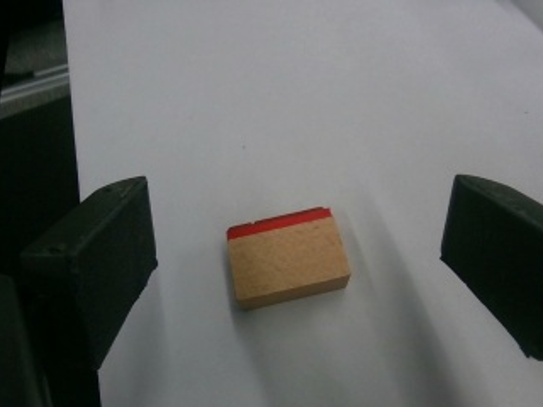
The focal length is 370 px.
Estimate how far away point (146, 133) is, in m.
0.160
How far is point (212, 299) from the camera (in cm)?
12.5
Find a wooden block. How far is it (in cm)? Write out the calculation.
Position in the image: (289, 258)
Opposite edges: (230, 270), (344, 244)
Apparent span = √((344 - 230)² + (270 - 244)²) = 117 px
Physical span ≈ 3.6 cm
Depth = focal length × physical span / apparent span = 370 × 3.6 / 117 = 11.4 cm
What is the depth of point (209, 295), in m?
0.125
